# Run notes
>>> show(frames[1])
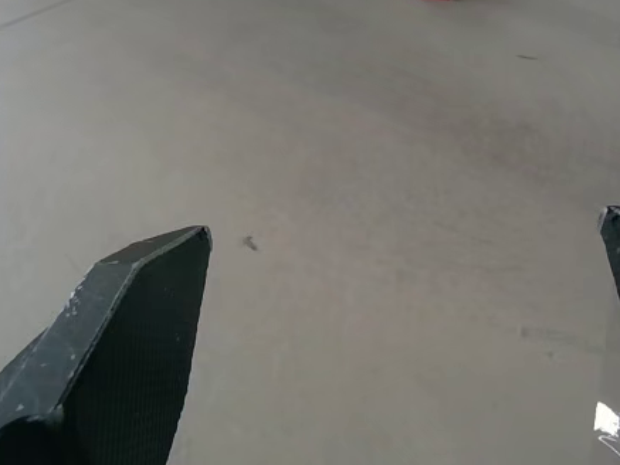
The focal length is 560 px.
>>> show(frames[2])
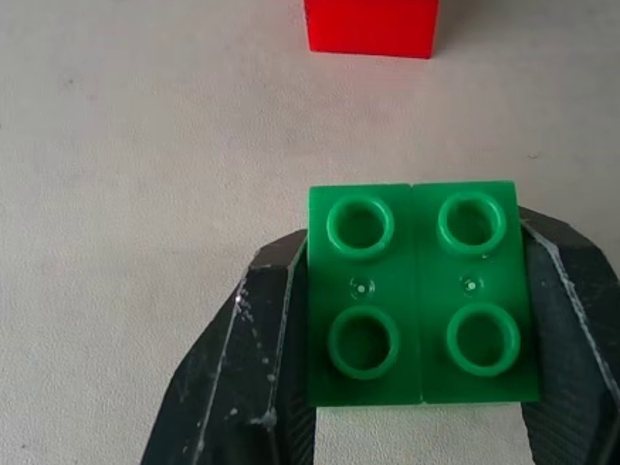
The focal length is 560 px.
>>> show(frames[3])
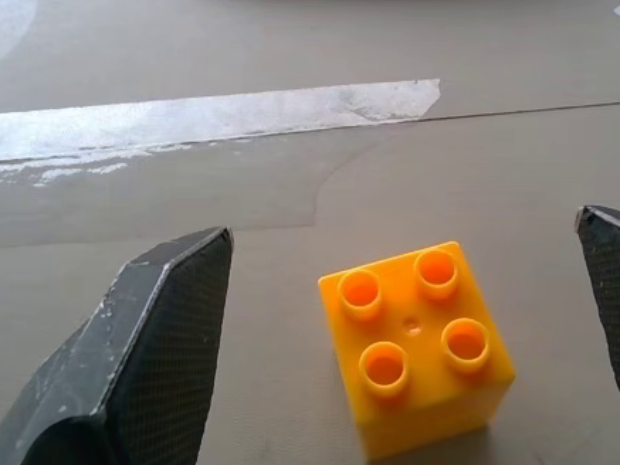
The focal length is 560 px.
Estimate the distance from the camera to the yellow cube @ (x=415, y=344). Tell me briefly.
103mm from the camera.
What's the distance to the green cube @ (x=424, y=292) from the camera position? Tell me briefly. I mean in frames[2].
Roughly 82mm.
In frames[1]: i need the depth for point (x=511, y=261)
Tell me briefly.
It's about 249mm away.
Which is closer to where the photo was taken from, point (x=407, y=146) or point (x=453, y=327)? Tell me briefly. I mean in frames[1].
Going with point (x=453, y=327).
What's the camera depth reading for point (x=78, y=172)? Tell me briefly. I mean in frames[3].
Maybe 182mm.
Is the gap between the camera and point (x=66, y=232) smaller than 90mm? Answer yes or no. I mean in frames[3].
no
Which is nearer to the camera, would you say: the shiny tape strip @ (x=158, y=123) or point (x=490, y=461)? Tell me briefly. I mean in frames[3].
Point (x=490, y=461), it seems.
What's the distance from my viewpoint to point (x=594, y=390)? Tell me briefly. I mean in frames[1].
Roughly 206mm from the viewpoint.
